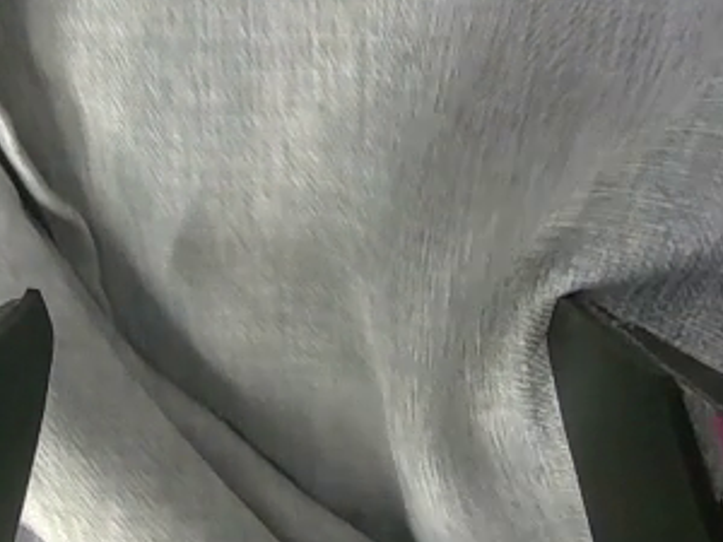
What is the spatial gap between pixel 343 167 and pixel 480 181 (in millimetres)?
23

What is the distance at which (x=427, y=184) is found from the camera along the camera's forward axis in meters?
0.151

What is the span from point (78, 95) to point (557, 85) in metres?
0.086

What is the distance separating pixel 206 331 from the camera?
180 millimetres

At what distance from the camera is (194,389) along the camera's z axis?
0.614 ft

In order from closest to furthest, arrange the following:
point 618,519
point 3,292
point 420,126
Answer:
point 618,519 → point 420,126 → point 3,292

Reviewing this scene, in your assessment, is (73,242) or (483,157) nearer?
(483,157)

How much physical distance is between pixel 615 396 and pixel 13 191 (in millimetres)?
115

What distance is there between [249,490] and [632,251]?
0.088m

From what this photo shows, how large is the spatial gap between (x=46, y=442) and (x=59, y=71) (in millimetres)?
67

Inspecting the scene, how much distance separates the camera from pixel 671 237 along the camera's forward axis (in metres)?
0.136

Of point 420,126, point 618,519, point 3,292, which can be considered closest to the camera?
point 618,519

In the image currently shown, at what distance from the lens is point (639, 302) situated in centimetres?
14.3

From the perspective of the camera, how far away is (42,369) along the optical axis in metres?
0.144

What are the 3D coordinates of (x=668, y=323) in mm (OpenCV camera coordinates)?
(46, 8, 143)

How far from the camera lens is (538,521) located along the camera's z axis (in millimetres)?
168

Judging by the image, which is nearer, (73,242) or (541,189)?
(541,189)

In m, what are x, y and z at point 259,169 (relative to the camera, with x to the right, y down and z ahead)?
(-0.018, -0.017, 0.161)

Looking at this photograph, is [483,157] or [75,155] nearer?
[483,157]

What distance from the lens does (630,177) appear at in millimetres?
137

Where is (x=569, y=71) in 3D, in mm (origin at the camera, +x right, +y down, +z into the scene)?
(30, -29, 136)

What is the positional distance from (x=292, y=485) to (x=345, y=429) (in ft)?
0.060

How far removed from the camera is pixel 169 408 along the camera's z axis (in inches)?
7.24
